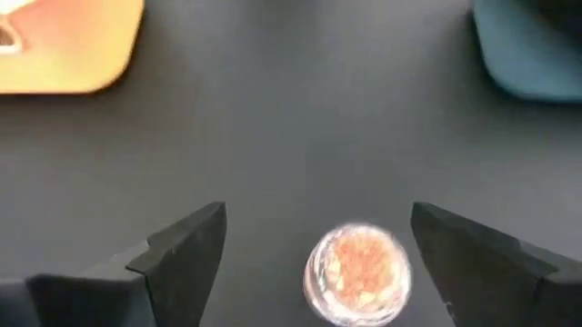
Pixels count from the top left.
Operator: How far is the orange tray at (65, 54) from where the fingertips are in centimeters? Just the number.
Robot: 17.6
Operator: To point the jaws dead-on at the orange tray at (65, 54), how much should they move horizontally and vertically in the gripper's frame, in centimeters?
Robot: 14.3 left, 5.6 up
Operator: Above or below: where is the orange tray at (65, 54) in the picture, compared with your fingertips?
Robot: above
